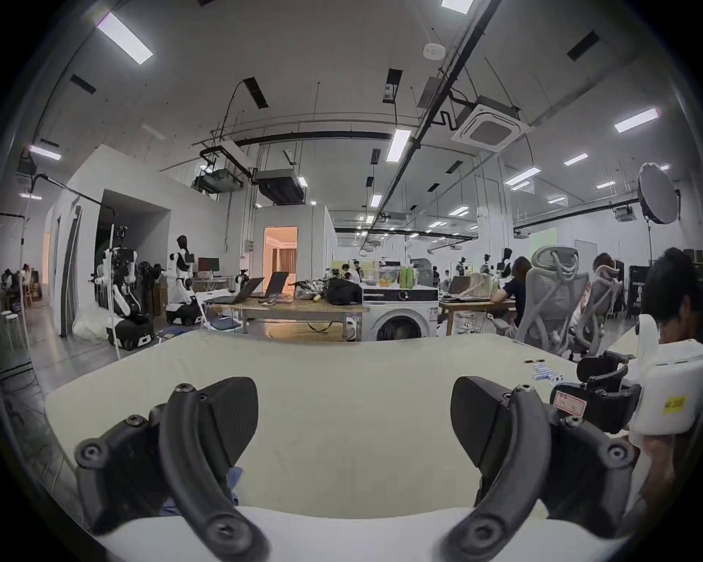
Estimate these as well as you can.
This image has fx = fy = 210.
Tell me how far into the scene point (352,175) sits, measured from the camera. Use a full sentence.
As far as I can tell, point (352,175) is 7.76 meters from the camera.
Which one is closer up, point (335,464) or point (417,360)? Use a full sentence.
Of point (417,360) and point (335,464), the one nearer the lens is point (335,464).
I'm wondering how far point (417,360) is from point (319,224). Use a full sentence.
Between point (319,224) and point (417,360), the distance is 6.02 meters.
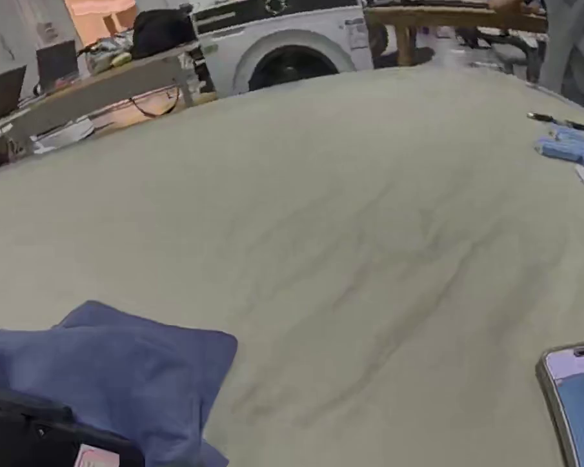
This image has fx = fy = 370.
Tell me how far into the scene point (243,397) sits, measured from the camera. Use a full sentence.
As far as I can tell, point (243,397) is 0.20 meters from the camera.
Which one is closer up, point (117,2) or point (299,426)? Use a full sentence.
Of point (299,426) and point (117,2), the one nearer the lens is point (299,426).
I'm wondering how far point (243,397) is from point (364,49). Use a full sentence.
Between point (364,49) and point (243,397), the distance is 1.33 meters.
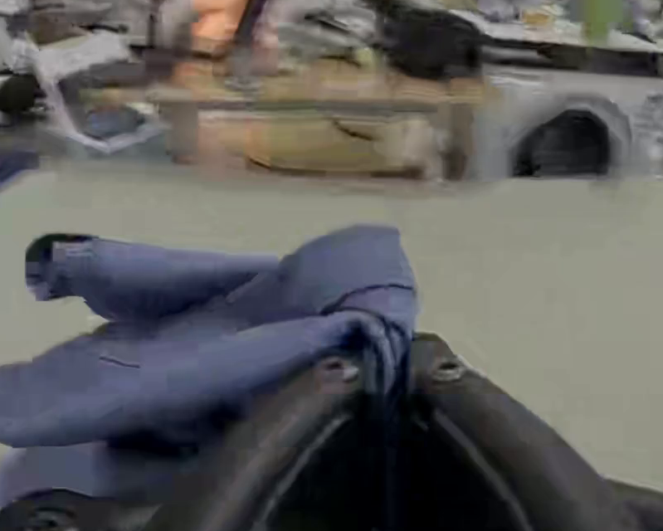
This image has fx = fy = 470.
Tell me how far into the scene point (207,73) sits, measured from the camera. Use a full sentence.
As far as I can tell, point (207,73) is 1.07 meters from the camera.
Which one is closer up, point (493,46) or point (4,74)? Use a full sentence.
Of point (4,74) and point (493,46), the one nearer the lens is point (493,46).
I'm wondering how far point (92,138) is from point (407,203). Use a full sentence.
Between point (407,203) and point (92,138), the distance is 1.32 meters.
